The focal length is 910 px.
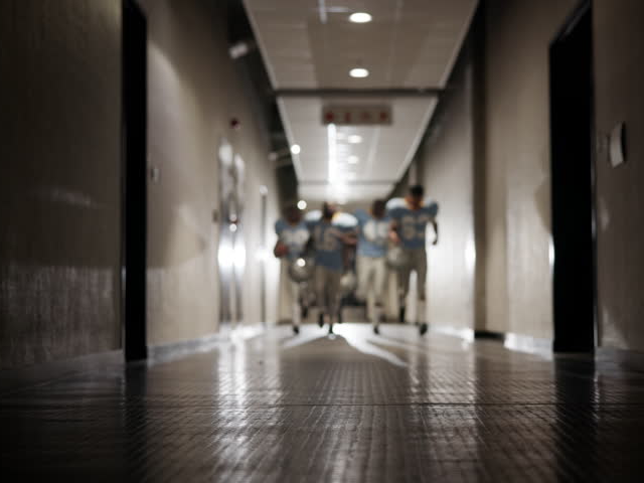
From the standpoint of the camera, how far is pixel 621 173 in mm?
4701

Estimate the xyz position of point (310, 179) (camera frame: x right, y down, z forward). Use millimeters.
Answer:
(-268, -1436, 21047)

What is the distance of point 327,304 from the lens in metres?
10.8

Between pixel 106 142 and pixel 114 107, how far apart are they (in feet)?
0.96

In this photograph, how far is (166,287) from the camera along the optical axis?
6.26 meters

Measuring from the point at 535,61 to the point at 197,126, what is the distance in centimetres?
283

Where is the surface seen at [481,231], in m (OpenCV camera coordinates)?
(1.66, -0.10, 9.40)

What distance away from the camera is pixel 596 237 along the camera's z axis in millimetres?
5212

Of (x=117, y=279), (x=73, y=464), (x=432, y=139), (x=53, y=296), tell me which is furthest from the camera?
(x=432, y=139)

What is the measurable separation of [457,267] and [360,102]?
2509mm

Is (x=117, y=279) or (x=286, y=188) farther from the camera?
(x=286, y=188)

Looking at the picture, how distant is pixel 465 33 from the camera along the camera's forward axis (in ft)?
30.0

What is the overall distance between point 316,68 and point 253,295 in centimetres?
351

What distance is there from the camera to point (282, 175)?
18811 mm

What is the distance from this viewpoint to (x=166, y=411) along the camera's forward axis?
288 cm

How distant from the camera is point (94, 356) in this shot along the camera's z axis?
4.66 m

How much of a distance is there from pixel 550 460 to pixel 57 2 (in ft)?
10.5

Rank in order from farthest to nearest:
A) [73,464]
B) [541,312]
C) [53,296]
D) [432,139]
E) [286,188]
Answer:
1. [286,188]
2. [432,139]
3. [541,312]
4. [53,296]
5. [73,464]

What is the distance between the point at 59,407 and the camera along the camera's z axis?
9.89 feet

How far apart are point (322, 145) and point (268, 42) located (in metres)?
6.39

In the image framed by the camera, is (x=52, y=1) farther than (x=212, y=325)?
No

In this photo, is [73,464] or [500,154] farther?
[500,154]

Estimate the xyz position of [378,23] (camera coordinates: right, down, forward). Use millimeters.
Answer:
(537, -2058, 8551)
